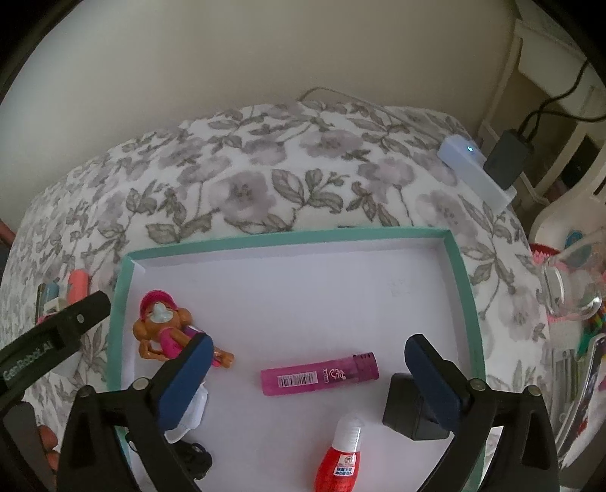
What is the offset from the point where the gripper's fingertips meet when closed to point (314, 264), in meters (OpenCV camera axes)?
(0.005, -0.038, 0.057)

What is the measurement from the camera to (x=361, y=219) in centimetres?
20.6

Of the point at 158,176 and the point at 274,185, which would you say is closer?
the point at 274,185

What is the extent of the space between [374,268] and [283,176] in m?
0.133

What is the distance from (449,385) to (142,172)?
39.4 cm

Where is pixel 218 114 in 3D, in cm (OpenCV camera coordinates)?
(-14.5, -25.0, 30.4)

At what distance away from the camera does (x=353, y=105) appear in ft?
0.974

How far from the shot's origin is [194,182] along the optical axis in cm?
23.6

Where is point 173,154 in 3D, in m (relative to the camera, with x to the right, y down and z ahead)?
(-0.193, -0.162, 0.268)

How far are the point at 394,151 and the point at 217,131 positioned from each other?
0.804 ft

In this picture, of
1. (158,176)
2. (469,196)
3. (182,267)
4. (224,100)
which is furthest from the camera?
(224,100)

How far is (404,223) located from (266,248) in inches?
5.05

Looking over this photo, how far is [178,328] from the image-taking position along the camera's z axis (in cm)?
14.1

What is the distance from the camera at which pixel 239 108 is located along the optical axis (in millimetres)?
306

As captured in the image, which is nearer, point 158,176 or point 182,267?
point 182,267

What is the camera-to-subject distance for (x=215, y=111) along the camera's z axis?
0.329 m

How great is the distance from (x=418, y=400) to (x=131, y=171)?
0.431 meters

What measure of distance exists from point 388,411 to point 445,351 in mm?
66

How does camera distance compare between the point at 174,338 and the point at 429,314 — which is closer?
the point at 174,338

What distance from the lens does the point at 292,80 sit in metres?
0.295

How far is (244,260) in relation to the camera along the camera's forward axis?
7.45 inches

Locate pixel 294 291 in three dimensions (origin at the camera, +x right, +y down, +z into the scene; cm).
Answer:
(-0.9, 1.9, 17.8)

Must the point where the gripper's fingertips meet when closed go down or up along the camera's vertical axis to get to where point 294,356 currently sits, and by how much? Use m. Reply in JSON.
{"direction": "down", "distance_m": 0.028}

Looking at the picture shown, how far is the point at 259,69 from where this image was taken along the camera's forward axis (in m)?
0.271

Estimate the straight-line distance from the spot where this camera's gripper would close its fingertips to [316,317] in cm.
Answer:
4.0

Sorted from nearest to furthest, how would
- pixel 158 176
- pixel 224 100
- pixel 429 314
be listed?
pixel 429 314
pixel 158 176
pixel 224 100

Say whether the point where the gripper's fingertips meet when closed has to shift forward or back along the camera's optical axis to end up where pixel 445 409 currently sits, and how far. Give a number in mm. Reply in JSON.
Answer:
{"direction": "back", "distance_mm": 68}
